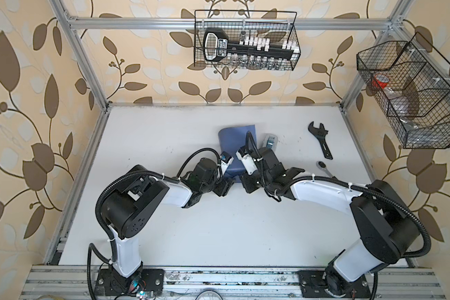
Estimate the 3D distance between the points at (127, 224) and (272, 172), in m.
0.411
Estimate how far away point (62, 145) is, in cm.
94.0
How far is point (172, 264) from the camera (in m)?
0.795
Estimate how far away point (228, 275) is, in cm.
77.4
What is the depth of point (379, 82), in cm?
81.6
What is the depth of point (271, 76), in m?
1.135
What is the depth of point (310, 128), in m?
1.127
